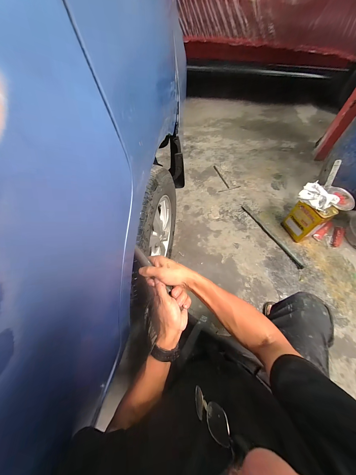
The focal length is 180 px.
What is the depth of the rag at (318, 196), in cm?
104.0
